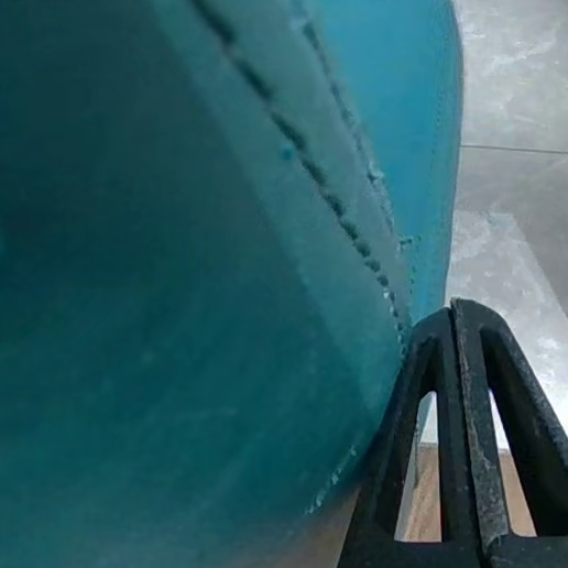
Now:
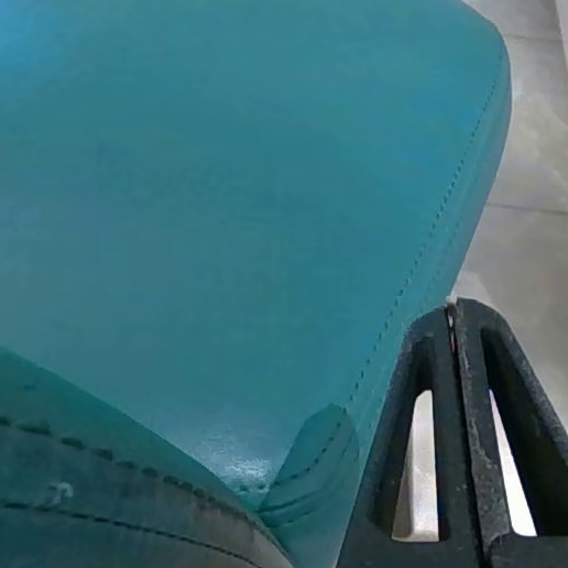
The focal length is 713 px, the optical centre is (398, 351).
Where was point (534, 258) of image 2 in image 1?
[566, 198]
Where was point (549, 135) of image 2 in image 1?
out of view
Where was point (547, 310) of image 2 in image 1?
out of view
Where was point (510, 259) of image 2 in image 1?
[543, 199]
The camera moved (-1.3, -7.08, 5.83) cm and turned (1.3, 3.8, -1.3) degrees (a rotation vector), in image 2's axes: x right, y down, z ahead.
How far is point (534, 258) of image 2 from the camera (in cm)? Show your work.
Match in image 1: (566, 198)
Lens distortion: small
Without the rotation = (566, 198) rotated by (-1.3, -3.8, 1.3) degrees = (519, 220)
Parallax in y = 220 - 258 = -38 px
Pixels from centre = 220 - 351 = -131 px
Depth = (focal length * move down - pixels from centre * move ahead) / parallax = (713 * (-7.08) - (-131) * 5.83) / (-38) = (-5048.04 - (-763.73)) / (-38) = -4284.31 / (-38) = 112.7 cm
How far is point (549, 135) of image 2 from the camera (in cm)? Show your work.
Match in image 1: out of view, so can't triangulate
Depth by eye: about 132.5 cm
